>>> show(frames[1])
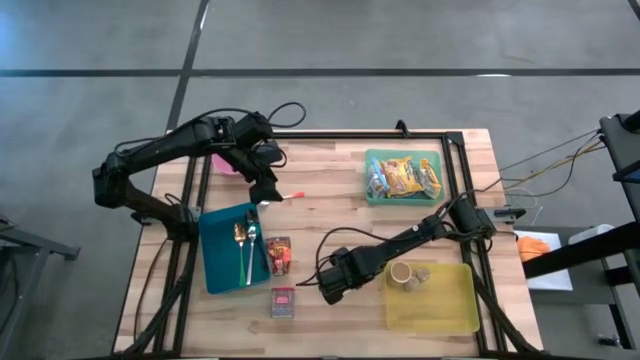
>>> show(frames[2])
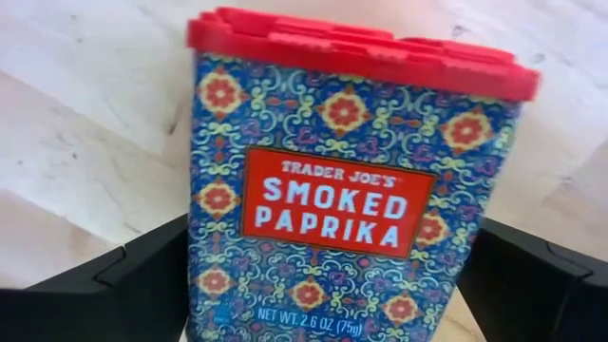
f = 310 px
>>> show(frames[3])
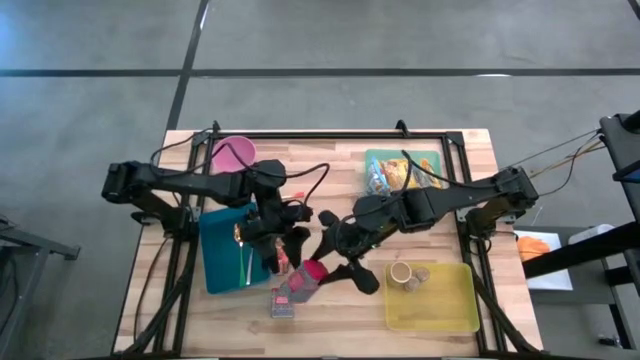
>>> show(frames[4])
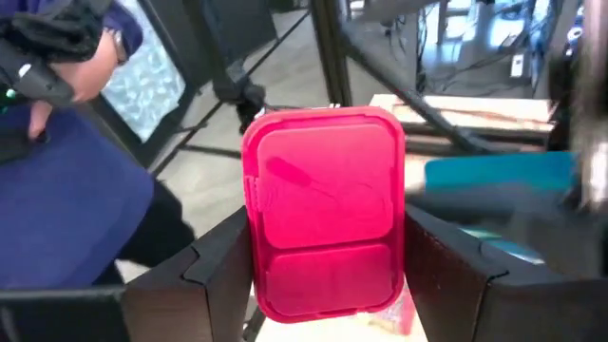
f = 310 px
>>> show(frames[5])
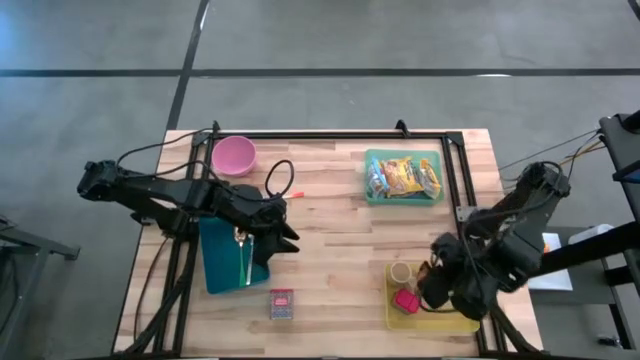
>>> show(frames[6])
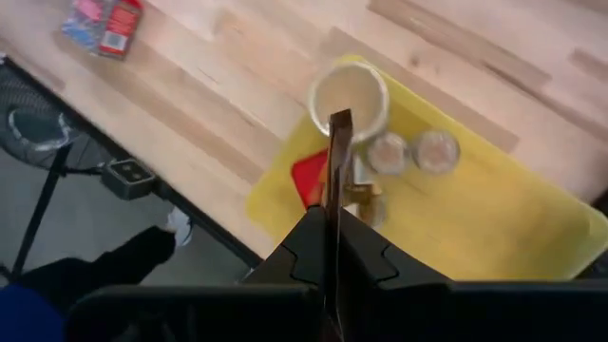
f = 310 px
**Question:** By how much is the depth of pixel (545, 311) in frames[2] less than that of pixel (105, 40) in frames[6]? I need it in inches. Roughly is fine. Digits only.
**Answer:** 12

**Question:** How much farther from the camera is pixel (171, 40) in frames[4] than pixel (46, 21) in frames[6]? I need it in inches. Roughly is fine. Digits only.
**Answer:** 82

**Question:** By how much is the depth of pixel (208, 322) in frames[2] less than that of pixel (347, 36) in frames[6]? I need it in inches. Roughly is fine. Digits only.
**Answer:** 10

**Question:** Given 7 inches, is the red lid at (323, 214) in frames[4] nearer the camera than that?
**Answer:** Yes

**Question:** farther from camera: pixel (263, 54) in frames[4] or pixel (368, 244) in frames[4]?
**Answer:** pixel (263, 54) in frames[4]

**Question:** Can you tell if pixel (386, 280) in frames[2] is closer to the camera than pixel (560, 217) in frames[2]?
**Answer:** Yes

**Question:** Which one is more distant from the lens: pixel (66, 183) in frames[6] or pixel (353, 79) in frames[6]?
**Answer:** pixel (66, 183) in frames[6]

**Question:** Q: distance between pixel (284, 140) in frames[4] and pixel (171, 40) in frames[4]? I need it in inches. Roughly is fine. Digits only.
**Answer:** 112

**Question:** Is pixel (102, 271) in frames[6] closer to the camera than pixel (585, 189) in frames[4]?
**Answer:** No

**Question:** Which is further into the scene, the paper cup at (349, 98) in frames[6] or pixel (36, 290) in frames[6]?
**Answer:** pixel (36, 290) in frames[6]

